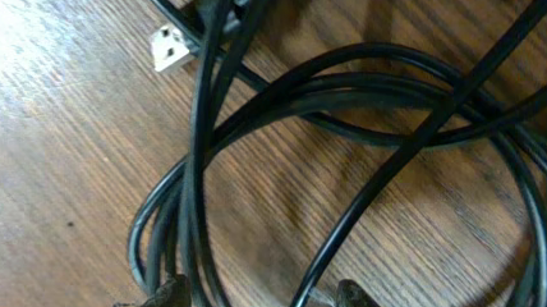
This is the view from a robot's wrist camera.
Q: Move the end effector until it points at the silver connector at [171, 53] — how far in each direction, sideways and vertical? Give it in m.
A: Left by 0.028 metres, then up by 0.045 metres.
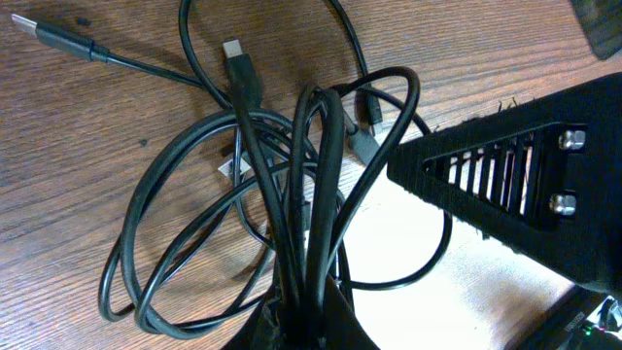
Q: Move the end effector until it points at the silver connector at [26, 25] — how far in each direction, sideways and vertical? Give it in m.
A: Left by 0.099 metres, then up by 0.071 metres.
